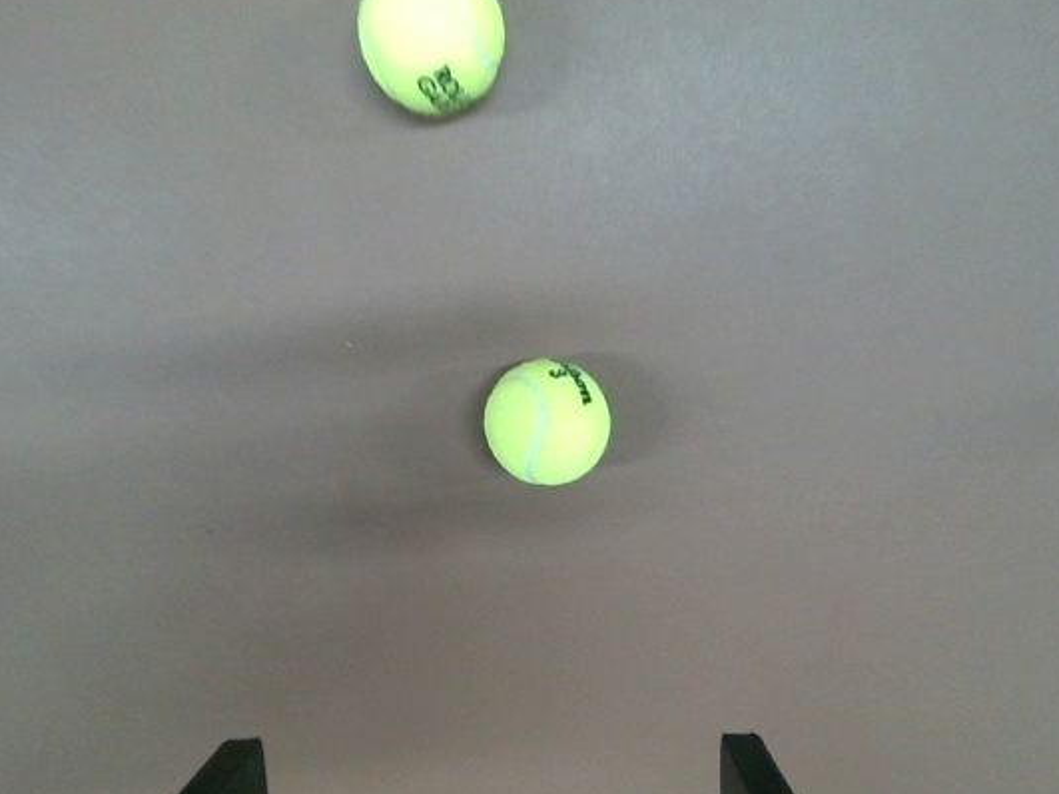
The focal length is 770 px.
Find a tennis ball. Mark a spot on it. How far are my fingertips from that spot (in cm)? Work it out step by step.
Where the fingertips would meet: pixel (494, 751), depth ≈ 16.4 cm
Tennis ball: pixel (431, 42), depth ≈ 33.4 cm
Forward = object depth - fingertip depth = 33.4 - 16.4 = 17.0 cm
Right of the fingertips ≈ -3.8 cm
Down from the fingertips ≈ -24.6 cm
Straight-line distance = sqrt(forward^2 + right^2 + down^2) = sqrt(17.0^2 + (-3.8)^2 + (-24.6)^2) = 30.1 cm
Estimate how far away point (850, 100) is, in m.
0.39
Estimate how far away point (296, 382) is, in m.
0.45
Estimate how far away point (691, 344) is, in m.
0.43
